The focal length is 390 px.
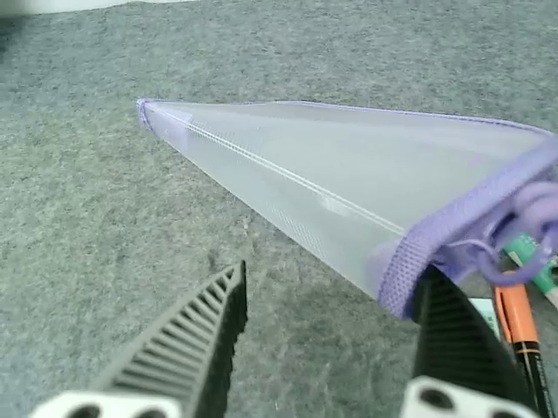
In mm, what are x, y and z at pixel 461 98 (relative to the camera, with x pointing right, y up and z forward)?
(153, 92, 328)

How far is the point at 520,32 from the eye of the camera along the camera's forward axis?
0.378 m

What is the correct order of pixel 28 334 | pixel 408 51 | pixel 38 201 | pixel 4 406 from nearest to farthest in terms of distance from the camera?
pixel 4 406
pixel 28 334
pixel 38 201
pixel 408 51

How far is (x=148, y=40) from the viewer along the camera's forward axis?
1.265ft

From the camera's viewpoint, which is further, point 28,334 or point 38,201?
point 38,201

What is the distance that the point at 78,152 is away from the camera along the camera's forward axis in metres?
0.305

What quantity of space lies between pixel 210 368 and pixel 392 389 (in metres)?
0.158

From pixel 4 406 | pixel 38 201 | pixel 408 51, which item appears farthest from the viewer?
pixel 408 51

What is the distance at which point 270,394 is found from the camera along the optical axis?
0.206m

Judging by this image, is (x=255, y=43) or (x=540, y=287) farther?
(x=255, y=43)

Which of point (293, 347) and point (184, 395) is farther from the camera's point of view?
point (293, 347)

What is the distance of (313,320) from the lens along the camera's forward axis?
8.93 inches

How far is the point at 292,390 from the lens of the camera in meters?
0.207

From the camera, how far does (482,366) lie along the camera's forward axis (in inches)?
3.12

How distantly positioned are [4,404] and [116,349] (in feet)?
0.202

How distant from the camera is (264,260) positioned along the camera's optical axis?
249 mm

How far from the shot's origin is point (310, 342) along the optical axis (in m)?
0.220

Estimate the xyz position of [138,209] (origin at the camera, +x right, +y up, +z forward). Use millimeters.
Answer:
(-97, 0, 274)

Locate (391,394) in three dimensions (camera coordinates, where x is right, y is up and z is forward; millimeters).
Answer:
(59, -96, 205)

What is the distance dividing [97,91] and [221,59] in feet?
0.373

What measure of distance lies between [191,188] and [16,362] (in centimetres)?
14.6

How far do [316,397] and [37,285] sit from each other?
0.592ft

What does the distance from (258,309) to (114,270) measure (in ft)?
0.311
